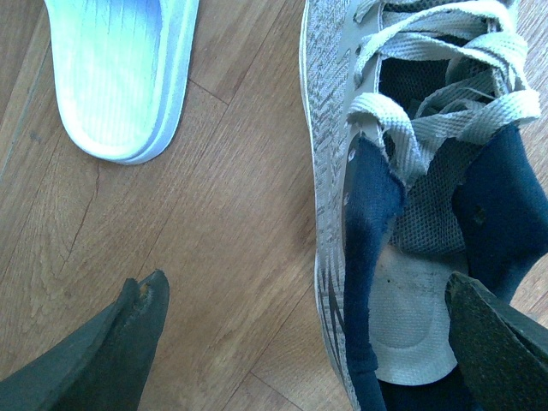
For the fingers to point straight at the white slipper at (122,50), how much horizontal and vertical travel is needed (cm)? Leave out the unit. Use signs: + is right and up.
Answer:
-10, 5
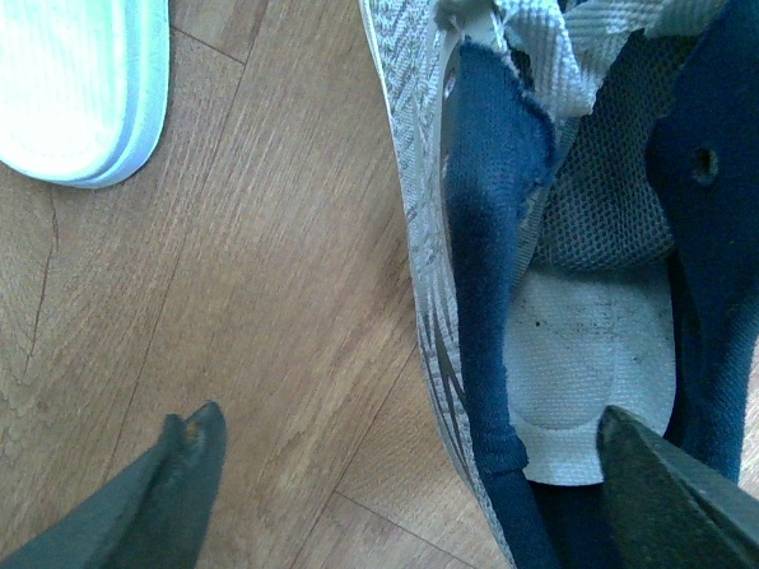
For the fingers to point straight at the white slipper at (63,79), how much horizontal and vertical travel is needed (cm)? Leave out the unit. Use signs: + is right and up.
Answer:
-12, 5
